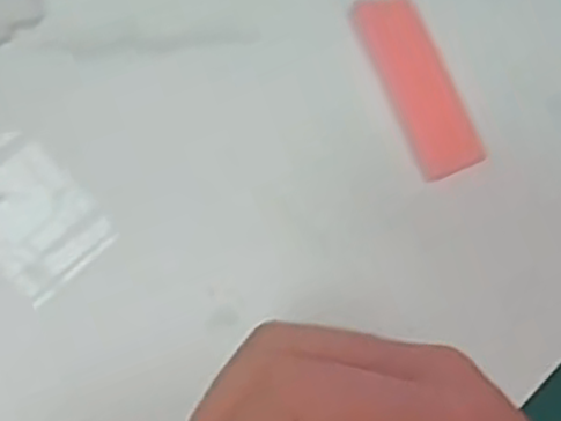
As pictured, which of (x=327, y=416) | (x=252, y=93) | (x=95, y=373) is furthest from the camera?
(x=252, y=93)

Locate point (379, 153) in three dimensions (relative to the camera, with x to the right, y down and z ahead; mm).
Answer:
(44, -25, 394)

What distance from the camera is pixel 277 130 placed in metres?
0.403

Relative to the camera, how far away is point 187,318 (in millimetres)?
371

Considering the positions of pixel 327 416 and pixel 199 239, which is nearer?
pixel 327 416

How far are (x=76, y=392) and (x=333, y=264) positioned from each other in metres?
0.114

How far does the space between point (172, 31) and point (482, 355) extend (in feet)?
0.664

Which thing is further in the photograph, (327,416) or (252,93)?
(252,93)

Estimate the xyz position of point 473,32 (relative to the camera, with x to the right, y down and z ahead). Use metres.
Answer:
(0.088, -0.080, 0.408)

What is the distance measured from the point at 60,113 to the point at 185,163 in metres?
0.060

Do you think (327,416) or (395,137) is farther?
(395,137)

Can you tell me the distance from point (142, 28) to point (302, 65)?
0.248ft

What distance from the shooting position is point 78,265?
38.6 cm

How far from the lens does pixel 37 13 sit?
427 mm

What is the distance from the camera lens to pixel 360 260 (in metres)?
0.377

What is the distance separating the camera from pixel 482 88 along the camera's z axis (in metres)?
0.399

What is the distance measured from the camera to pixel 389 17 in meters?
0.412

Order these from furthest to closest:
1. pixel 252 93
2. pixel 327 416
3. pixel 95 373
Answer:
pixel 252 93
pixel 95 373
pixel 327 416

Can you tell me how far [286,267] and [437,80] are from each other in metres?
0.108

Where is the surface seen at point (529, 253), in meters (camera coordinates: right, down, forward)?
(0.104, 0.018, 0.370)

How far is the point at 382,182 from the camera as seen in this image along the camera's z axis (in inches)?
15.33

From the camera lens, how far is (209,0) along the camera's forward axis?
1.405ft

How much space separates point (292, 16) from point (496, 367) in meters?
0.183
